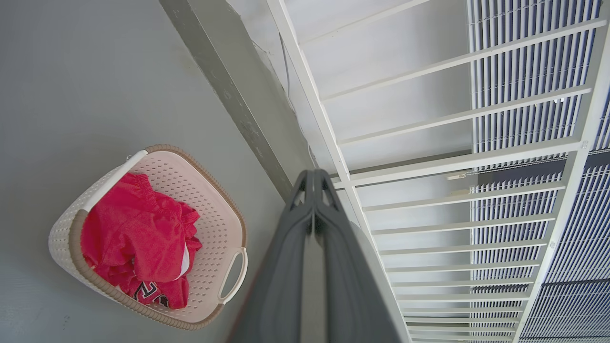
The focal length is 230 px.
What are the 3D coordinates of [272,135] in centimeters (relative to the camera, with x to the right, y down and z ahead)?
(-11.3, -10.0, 81.8)

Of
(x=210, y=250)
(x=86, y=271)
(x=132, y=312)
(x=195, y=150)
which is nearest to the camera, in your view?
(x=86, y=271)

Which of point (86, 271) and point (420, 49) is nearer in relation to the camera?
point (86, 271)

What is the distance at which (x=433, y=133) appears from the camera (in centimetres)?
101.3

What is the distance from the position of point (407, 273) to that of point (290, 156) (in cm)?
103.0

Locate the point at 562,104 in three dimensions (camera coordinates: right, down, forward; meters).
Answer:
(0.819, -0.188, 0.688)

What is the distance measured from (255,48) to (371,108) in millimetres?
543

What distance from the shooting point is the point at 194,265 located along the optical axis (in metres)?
0.482

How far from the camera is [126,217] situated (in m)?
0.334

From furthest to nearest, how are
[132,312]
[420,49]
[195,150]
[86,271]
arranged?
[420,49], [195,150], [132,312], [86,271]

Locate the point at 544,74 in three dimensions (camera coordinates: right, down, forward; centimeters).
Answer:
(71.5, -26.6, 64.9)

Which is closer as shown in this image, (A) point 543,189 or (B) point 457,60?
(B) point 457,60

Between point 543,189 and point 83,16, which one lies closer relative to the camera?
point 83,16

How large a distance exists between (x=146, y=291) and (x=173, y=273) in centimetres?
4.9

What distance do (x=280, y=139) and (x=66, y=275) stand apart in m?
0.667

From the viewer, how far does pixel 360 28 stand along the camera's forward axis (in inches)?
33.41

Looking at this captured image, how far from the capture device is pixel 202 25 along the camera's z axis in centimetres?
59.2

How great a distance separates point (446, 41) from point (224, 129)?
84.0 centimetres

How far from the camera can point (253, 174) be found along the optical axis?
2.604 feet

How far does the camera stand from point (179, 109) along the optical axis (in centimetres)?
56.5

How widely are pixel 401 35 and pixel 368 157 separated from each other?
54.5cm

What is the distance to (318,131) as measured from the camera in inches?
43.45

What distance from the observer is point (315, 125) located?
3.564 feet
